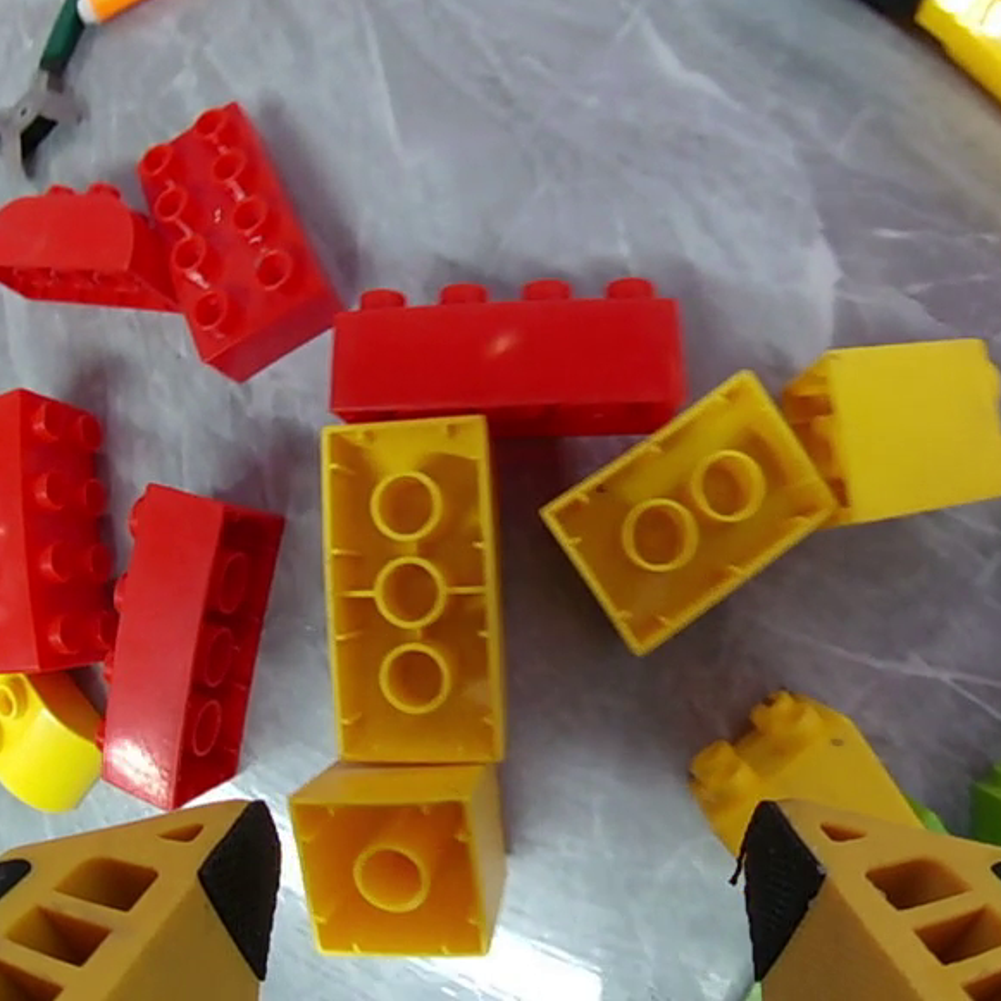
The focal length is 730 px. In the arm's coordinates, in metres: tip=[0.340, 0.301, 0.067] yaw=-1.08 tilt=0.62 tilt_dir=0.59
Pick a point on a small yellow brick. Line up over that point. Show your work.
Small yellow brick: at (402, 858)
Going straight down, the gripper lands at: (539, 750)
Offset right in the picture ≈ -0.022 m
Offset up in the picture ≈ -0.012 m
Picture right, in the arm's axes = (cos(yaw), sin(yaw)) = (cos(-1.08), sin(-1.08)) = (0.471, -0.882)
Picture up, in the arm's axes = (-sin(yaw), cos(yaw)) = (0.882, 0.471)
Move = offset right × picture right + offset up × picture up = -0.022 × (0.471, -0.882) + (-0.012) × (0.882, 0.471) = (-0.021, 0.014) m
Goal = tip + move = (0.340, 0.301) + (-0.021, 0.014) = (0.319, 0.315) m
Distance to move = √((-0.021)² + 0.014²) = 0.025 m
Lined up already (within 0.02 m)? 0.025 ≥ 0.02, so no
